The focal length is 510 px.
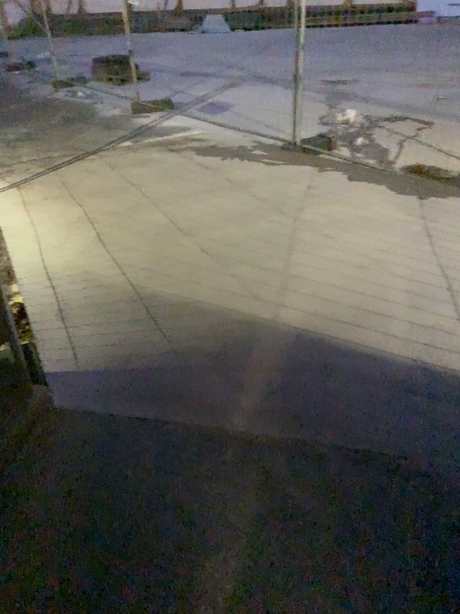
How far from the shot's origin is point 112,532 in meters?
1.56

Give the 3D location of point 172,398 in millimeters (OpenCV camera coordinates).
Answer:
(-233, 404, 2096)

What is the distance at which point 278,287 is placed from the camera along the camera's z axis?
9.68 feet

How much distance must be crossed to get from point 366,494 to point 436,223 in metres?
2.65

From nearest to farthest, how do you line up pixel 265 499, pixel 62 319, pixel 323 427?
1. pixel 265 499
2. pixel 323 427
3. pixel 62 319

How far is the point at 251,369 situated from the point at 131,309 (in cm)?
88

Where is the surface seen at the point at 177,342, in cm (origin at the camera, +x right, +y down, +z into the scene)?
(-25, 21, 248)

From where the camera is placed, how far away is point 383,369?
2.21 metres

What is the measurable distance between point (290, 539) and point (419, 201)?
3352 millimetres

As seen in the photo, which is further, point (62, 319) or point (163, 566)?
point (62, 319)

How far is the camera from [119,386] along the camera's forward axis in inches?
85.7

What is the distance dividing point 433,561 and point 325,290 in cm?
167

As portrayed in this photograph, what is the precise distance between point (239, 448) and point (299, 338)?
0.78m

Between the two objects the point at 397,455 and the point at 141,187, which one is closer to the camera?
the point at 397,455

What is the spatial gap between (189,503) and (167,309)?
4.31 ft

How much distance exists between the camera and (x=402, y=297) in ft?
9.16

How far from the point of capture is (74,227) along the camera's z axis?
4.05 m

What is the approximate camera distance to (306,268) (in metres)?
3.16

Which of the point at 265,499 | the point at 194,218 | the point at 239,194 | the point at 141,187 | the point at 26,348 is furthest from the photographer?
the point at 141,187

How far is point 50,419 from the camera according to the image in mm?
2008

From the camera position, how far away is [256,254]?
11.1ft

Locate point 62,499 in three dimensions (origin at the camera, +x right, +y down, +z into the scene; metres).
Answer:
(-0.55, 0.65, 1.67)

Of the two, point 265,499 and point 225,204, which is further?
point 225,204
